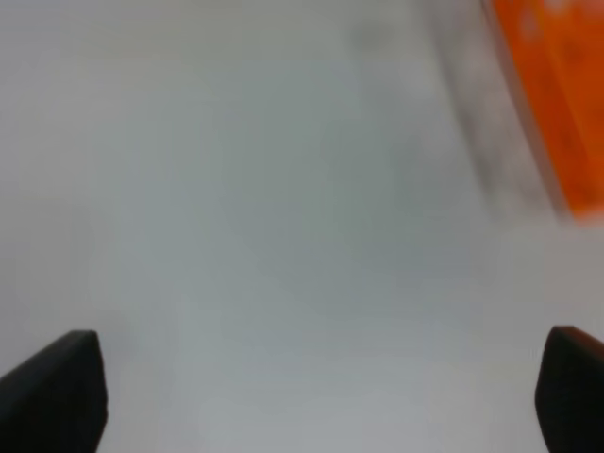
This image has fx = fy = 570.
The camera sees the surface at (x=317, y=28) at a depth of 35.9 cm.
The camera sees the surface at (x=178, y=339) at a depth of 33.2 cm.
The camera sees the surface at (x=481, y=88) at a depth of 34.3 cm.
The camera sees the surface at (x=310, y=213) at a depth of 33.9 cm.
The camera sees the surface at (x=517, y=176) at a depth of 33.3 cm.
